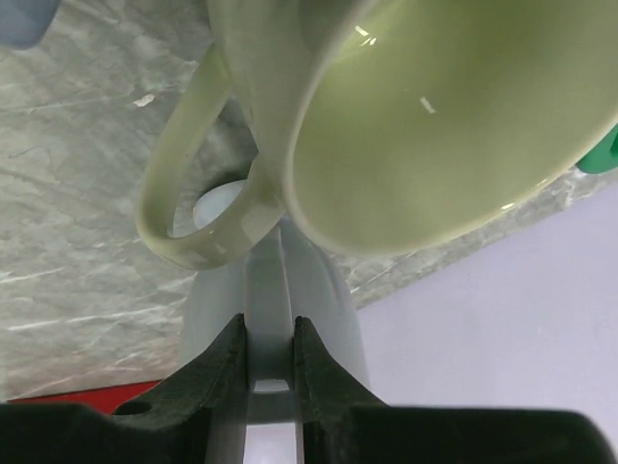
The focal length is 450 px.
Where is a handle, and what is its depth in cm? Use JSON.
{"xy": [255, 210], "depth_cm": 10.8}
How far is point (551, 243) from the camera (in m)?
0.384
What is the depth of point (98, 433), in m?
0.039
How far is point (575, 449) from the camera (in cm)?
3.2
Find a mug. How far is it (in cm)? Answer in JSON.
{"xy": [407, 119], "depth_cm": 13.4}
